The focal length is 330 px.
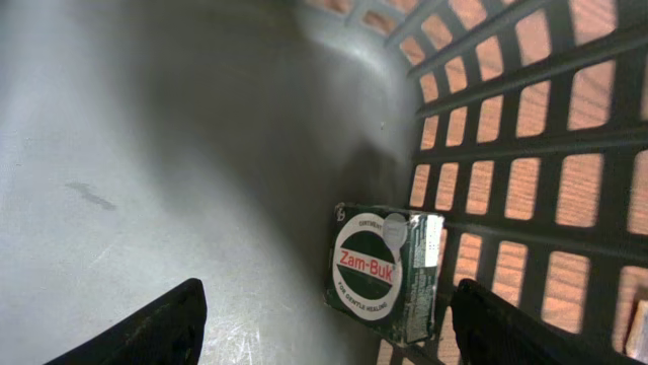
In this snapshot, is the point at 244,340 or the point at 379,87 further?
the point at 379,87

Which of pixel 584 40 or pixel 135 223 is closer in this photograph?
pixel 584 40

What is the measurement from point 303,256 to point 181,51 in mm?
143

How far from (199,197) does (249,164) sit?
0.035 meters

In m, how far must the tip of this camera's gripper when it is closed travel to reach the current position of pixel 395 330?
0.079

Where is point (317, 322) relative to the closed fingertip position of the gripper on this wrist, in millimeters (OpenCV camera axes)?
(-5, 55, 113)

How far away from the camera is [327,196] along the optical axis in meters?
0.215

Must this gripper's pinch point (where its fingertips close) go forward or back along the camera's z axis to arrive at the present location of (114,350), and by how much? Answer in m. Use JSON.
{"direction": "back", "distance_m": 0.034}

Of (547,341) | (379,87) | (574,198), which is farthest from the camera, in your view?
(379,87)

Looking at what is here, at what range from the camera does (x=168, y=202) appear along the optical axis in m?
0.187

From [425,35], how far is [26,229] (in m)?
0.238

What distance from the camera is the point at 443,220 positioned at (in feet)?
0.589

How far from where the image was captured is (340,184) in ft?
0.713

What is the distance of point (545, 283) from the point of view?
12.2 cm

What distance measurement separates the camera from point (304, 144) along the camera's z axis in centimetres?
21.2

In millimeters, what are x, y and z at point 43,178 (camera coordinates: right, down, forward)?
(-148, -2, 170)

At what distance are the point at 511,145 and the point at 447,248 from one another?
0.198ft

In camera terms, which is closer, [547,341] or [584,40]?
[547,341]

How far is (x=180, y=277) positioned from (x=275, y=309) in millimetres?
59

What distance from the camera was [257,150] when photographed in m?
0.203

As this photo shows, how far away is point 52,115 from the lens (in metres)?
0.172

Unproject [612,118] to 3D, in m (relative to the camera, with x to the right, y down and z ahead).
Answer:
(0.099, -0.022, 0.112)

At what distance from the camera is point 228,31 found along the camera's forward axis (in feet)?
0.655

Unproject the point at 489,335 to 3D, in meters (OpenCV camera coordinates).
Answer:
(0.035, 0.033, 0.070)

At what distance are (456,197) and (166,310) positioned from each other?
147 mm

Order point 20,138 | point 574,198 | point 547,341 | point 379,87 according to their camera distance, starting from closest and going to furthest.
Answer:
point 547,341 → point 574,198 → point 20,138 → point 379,87

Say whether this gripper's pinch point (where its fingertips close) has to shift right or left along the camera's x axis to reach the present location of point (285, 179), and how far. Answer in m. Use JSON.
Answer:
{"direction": "left", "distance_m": 0.025}
